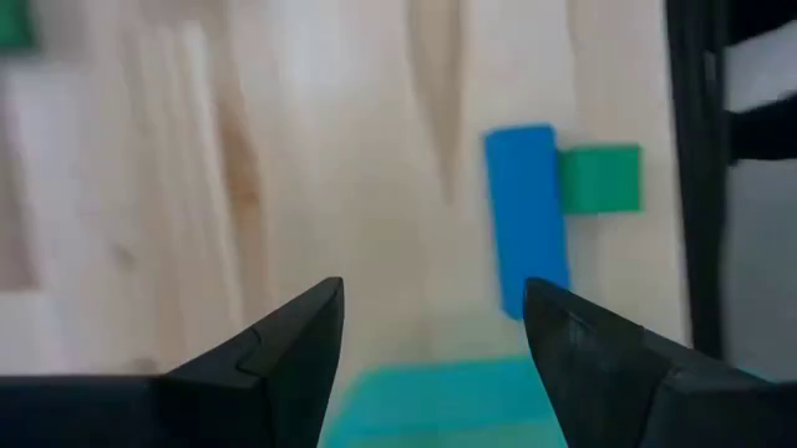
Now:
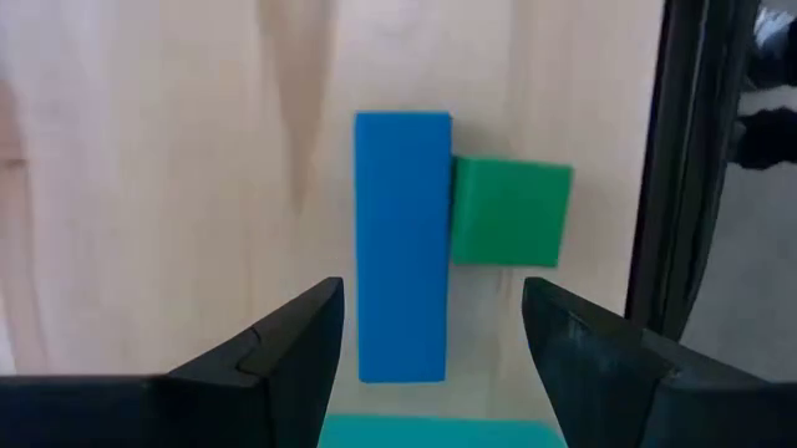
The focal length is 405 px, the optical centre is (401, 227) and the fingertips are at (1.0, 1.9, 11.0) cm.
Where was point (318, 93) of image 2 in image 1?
[456, 125]
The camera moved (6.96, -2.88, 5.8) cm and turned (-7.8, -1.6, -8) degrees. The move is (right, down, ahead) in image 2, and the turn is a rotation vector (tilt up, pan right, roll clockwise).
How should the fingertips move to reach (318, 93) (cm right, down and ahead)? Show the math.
Same point in image 1: (456, 125)
Lens distortion: small
Without the rotation = (456, 125) rotated by (7.8, 1.6, 8) degrees = (489, 74)
Parallax in x = 489 - 318 = 171 px
Pixels from centre = 489 - 401 = 88 px
Depth = (focal length * move right - pixels from centre * move ahead) / parallax = (405 * 6.96 - 88 * 5.8) / 171 = (2818.8 - 510.4) / 171 = 2308.4 / 171 = 13.5 cm
Right of the camera = (x - centre x) * depth / focal length = (318 - 401) * 13.5 / 405 = -2.8 cm
Down from the camera = (y - centre y) * depth / focal length = (93 - 227) * 13.5 / 405 = -4.5 cm
Offset = (right, down, depth) - fingertips = (-2.8, -4.5, 13.5) - (1.0, 1.9, 11.0) = (-3.8, -6.4, 2.5) cm
Between the fingers? no
